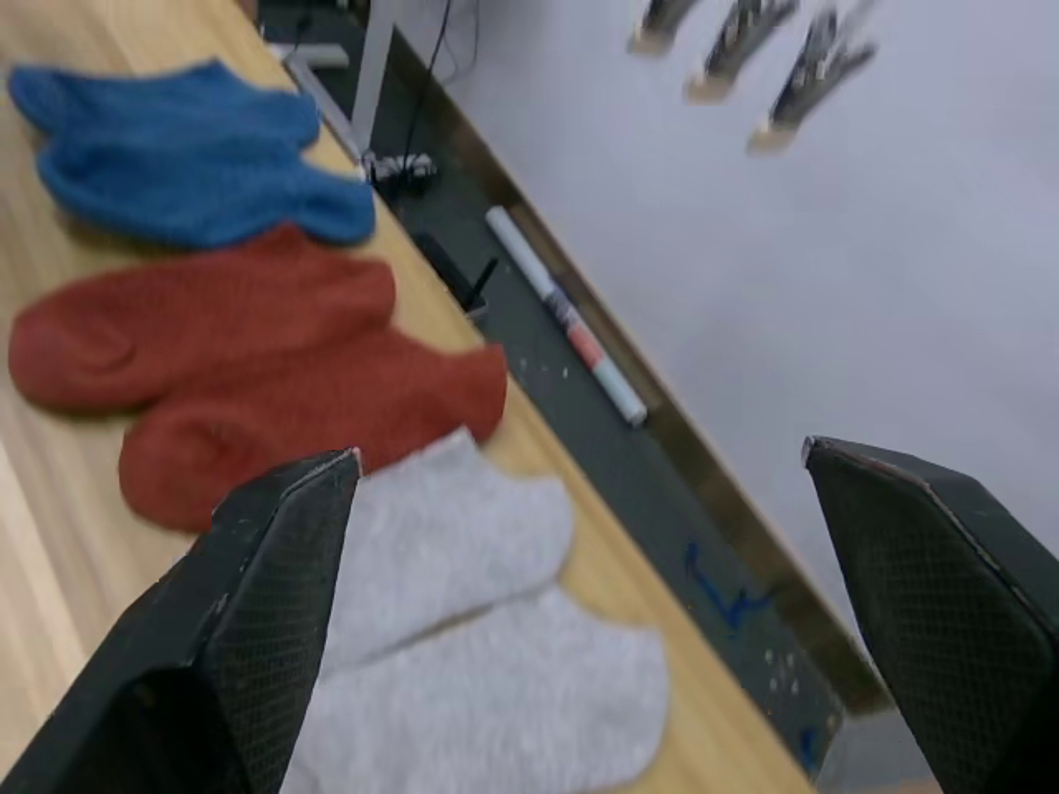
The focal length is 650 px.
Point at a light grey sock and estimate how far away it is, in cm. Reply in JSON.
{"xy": [450, 536], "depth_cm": 29.3}
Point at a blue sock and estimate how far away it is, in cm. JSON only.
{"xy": [207, 191], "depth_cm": 35.8}
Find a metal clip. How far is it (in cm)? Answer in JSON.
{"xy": [704, 90], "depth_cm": 24.8}
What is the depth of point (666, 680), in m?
0.29
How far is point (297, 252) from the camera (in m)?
0.36
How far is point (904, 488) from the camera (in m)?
0.08
